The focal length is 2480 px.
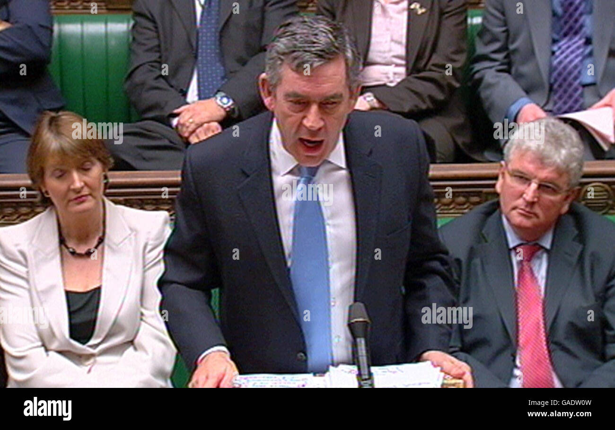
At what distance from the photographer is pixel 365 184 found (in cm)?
386

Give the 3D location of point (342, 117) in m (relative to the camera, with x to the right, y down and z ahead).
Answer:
(0.05, -0.15, 3.72)

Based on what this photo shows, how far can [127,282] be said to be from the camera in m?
4.54

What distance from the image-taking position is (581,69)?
5996 millimetres

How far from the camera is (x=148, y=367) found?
14.7 ft

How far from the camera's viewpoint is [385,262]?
3840 millimetres

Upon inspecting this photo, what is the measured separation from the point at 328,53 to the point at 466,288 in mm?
1057

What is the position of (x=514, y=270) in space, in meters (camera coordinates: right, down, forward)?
(0.39, 0.11, 4.70)

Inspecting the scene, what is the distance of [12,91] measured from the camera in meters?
6.11

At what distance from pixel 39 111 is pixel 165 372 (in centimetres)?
172

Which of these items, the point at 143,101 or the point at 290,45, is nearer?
the point at 290,45

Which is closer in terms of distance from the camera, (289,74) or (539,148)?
(289,74)

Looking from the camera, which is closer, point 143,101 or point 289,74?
point 289,74

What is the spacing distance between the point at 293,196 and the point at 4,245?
0.87 m

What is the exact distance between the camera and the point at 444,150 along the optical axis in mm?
5980

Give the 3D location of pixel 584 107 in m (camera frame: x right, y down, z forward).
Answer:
(0.67, -0.26, 5.96)

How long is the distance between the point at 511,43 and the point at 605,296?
159 centimetres

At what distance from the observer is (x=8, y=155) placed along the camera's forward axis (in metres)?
5.88

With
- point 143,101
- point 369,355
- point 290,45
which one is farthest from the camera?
point 143,101

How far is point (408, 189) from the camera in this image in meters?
3.90

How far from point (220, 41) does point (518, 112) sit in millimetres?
807

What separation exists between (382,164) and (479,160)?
7.57 feet

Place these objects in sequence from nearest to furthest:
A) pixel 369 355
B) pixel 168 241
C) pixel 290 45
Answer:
pixel 369 355 → pixel 290 45 → pixel 168 241
